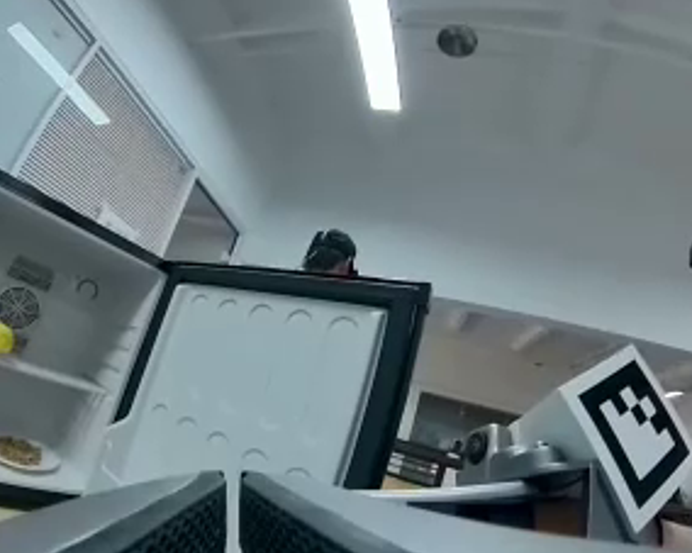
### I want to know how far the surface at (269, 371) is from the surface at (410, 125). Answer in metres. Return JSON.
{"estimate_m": 2.97}

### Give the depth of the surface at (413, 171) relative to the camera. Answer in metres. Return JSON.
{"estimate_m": 3.23}

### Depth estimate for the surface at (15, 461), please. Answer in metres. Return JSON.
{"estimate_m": 0.38}

